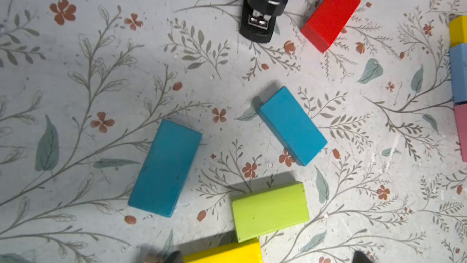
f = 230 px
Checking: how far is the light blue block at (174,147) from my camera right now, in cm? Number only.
16.2
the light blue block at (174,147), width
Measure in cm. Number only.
3.0
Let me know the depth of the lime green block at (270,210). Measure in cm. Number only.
17.7
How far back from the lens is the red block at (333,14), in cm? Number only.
20.6
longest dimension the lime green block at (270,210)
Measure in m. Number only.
0.059
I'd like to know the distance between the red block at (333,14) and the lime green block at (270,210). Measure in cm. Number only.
17.1
